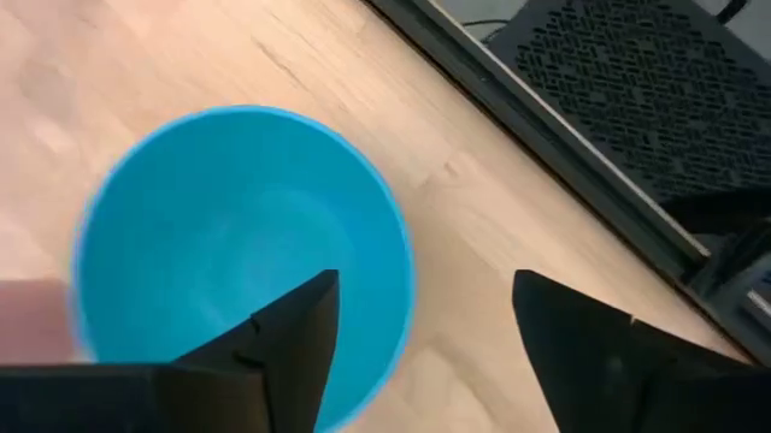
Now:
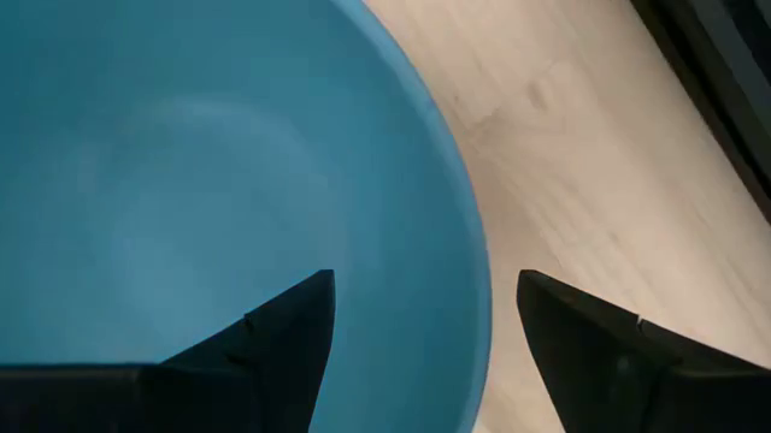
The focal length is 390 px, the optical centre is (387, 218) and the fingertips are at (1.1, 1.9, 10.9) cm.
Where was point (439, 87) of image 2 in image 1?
[389, 168]
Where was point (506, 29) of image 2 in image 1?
[425, 137]
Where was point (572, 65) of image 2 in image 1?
[465, 151]
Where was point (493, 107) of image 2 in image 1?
[426, 176]
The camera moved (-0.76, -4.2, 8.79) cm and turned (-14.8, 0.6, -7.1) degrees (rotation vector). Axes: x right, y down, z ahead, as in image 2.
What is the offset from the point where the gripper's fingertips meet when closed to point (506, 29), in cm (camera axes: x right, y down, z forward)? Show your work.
Match in image 1: (425, 137)
Lens distortion: small
Corrected for the turn = (425, 137) rotated by (14.8, -0.6, 7.1) degrees = (441, 30)
Shift in x = 441 - 506 = -65 px
Pixels from centre = 441 - 387 = 54 px
Depth = (focal length * move right - pixels from centre * move ahead) / shift = (390 * (-0.76) - 54 * 8.79) / (-65) = (-296.4 - 474.66) / (-65) = -771.06 / (-65) = 11.9 cm
Right of the camera = (x - centre x) * depth / focal length = (506 - 387) * 11.9 / 390 = 3.6 cm
Down from the camera = (y - centre y) * depth / focal length = (29 - 218) * 11.9 / 390 = -5.8 cm
From the fingertips = (right, down, depth) - fingertips = (3.6, -5.8, 11.9) - (1.1, 1.9, 10.9) = (2.5, -7.7, 1.0) cm
Is that point where the fingertips would close? no
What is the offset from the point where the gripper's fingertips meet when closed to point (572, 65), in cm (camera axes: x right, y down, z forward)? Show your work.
Match in image 1: (465, 151)
Lens distortion: small
Corrected for the turn = (465, 151) rotated by (14.8, -0.6, 7.1) degrees = (482, 52)
Shift in x = 482 - 572 = -90 px
Pixels from centre = 482 - 387 = 95 px
Depth = (focal length * move right - pixels from centre * move ahead) / shift = (390 * (-0.76) - 95 * 8.79) / (-90) = (-296.4 - 835.05) / (-90) = -1131.45 / (-90) = 12.6 cm
Right of the camera = (x - centre x) * depth / focal length = (572 - 387) * 12.6 / 390 = 6.0 cm
Down from the camera = (y - centre y) * depth / focal length = (65 - 218) * 12.6 / 390 = -4.9 cm
From the fingertips = (right, down, depth) - fingertips = (6.0, -4.9, 12.6) - (1.1, 1.9, 10.9) = (4.9, -6.8, 1.7) cm
Is that point where the fingertips would close? no
